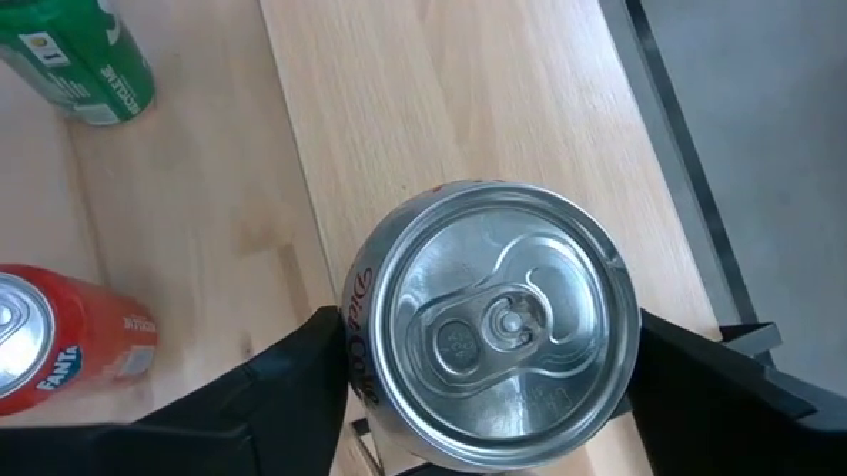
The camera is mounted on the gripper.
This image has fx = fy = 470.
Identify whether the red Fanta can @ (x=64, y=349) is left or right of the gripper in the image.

left

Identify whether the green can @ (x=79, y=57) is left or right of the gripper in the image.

left

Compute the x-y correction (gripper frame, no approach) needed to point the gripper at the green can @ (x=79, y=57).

0.215 m left and 0.067 m up

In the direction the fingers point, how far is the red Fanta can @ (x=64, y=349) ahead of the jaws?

about 0.071 m

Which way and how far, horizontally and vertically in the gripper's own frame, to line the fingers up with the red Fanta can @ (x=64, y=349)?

0.176 m left and 0.051 m down

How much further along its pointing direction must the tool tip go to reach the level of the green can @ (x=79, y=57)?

about 0.175 m

